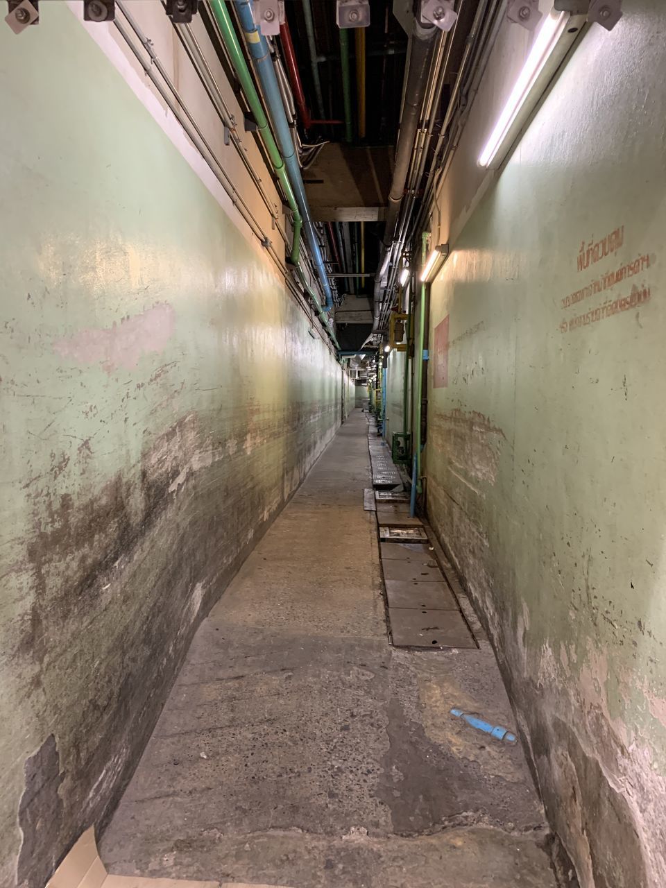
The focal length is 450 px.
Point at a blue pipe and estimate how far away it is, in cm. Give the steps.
Position in the image: (485, 726)
Edges: (451, 710), (515, 739)
Size in the image = sqrt((515 - 451)**2 + (739 - 710)**2) = 70 px
Actual size ~ 33.0 cm
Distance from the camera = focal length * actual size / size in the image = 450 * 33.0 / 70 = 212.1 cm
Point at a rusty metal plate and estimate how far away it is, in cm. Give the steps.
Position in the image: (429, 628)
Edges: (390, 624), (471, 633)
Size in the image = sqrt((471 - 390)**2 + (633 - 624)**2) = 81 px
Actual size ~ 49.6 cm
Distance from the camera = focal length * actual size / size in the image = 450 * 49.6 / 81 = 275.6 cm
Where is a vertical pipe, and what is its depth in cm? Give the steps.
Position in the image: (420, 394)
Edges: (412, 517), (425, 232)
Size in the image = sqrt((425 - 412)**2 + (517 - 232)**2) = 285 px
Actual size ~ 313.2 cm
Distance from the camera = focal length * actual size / size in the image = 450 * 313.2 / 285 = 494.5 cm
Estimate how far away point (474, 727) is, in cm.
214.3
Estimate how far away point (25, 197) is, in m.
1.45
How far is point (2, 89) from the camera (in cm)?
138.3
